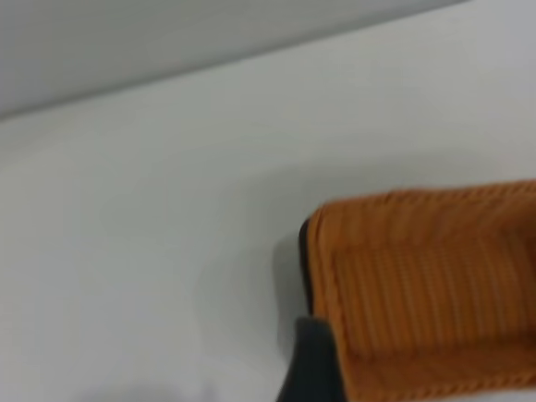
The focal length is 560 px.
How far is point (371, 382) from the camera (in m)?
0.533
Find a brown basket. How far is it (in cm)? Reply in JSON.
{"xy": [425, 287], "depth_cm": 61.6}
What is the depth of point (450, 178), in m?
0.738
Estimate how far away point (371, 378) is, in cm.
54.1
